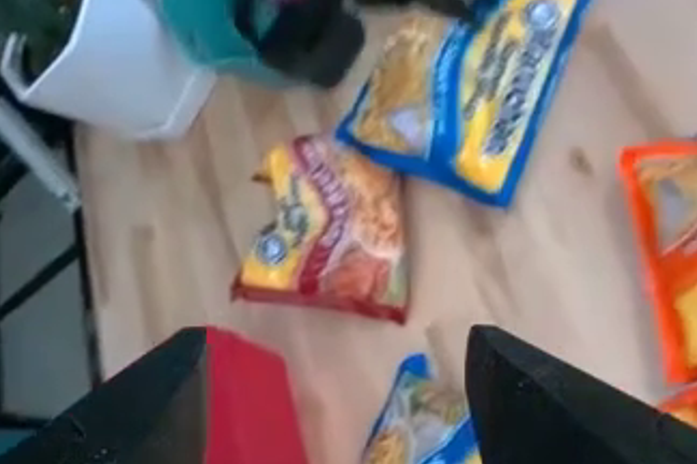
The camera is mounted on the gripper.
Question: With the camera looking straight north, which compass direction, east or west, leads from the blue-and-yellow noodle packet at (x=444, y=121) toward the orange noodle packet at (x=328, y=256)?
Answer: west

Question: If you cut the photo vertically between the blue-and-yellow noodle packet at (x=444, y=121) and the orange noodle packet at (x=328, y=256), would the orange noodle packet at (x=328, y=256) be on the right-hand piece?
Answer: no

